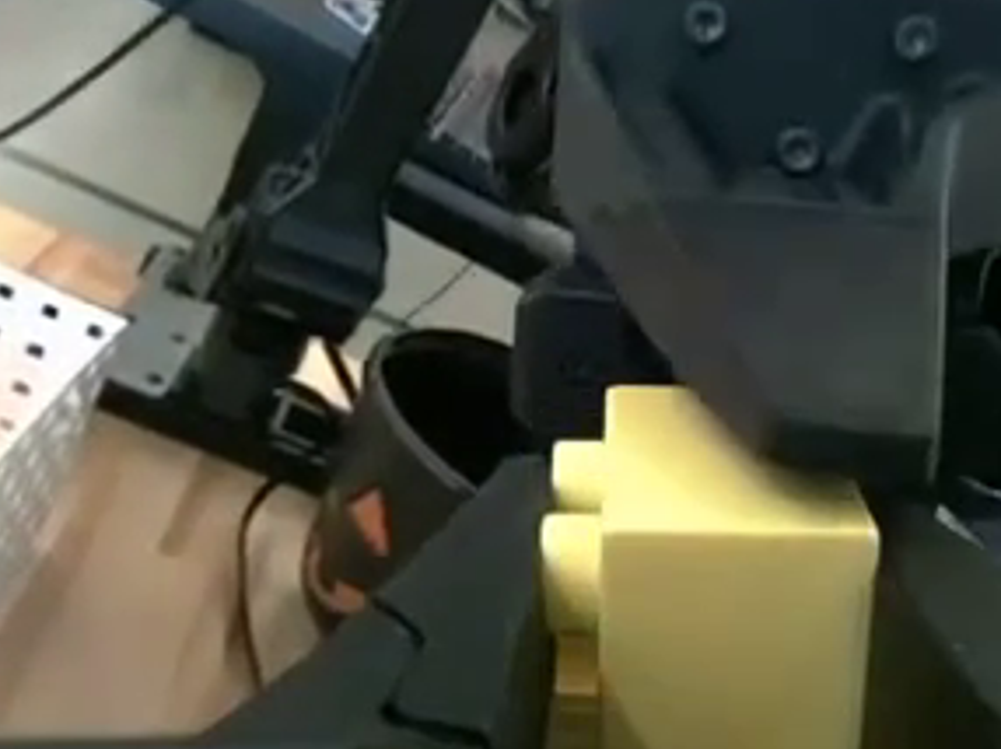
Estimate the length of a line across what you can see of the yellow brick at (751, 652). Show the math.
Real size ≈ 1.9 cm
Edge pixels: (601, 645), (866, 659)
Size in the image = √((866 − 601)² + (659 − 645)²) = 265 px
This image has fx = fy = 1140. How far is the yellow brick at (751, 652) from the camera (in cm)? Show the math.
Depth = focal length × real size / size in the image = 1140 × 1.9 / 265 = 8.2 cm
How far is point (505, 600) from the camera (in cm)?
7.5
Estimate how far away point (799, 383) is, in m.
0.085
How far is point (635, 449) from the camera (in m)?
0.093
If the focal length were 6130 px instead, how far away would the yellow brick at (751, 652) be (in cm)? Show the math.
Depth = focal length × real size / size in the image = 6130 × 1.9 / 265 = 44.0 cm
